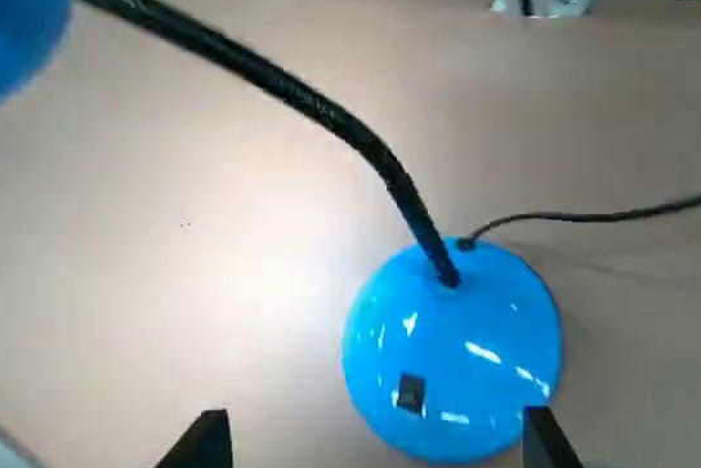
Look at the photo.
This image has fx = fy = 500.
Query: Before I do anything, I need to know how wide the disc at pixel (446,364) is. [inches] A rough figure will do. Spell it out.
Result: Five inches.
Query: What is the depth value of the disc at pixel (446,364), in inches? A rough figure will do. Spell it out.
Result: Twelve inches.
